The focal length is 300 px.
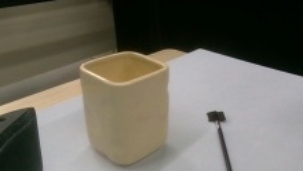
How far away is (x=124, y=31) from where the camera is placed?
1.582 m

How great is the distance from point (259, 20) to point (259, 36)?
2.25 inches

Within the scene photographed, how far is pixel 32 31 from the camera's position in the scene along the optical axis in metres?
1.560

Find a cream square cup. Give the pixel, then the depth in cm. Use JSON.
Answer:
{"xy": [124, 103], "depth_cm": 30.6}

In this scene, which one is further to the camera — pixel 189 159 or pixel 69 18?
pixel 69 18

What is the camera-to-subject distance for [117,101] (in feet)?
0.997

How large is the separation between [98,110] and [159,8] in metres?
1.227

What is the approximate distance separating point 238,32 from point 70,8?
3.277 feet

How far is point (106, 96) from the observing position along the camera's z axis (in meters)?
0.307

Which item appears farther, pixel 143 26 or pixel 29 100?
pixel 143 26

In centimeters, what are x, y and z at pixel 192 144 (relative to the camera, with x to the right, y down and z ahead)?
(5.4, 7.7, 39.0)

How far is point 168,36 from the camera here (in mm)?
1479

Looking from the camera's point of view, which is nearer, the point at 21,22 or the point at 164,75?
the point at 164,75

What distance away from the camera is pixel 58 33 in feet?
5.528

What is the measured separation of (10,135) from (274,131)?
1.318 ft

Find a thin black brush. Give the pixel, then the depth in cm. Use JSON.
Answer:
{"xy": [222, 148], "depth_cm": 37.8}

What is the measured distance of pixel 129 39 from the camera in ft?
5.300

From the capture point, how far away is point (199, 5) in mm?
1253

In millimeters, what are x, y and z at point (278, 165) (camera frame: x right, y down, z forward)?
(151, 96, 348)
